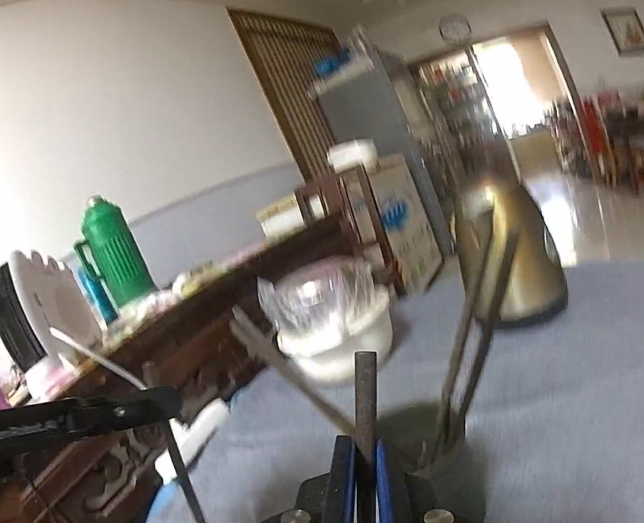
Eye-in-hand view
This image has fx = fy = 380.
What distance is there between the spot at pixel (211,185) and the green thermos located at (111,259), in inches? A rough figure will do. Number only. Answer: 49
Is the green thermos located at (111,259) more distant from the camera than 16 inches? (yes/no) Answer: yes
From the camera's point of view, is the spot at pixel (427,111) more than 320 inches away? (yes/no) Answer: no
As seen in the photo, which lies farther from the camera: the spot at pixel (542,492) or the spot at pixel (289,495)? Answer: spot at pixel (289,495)
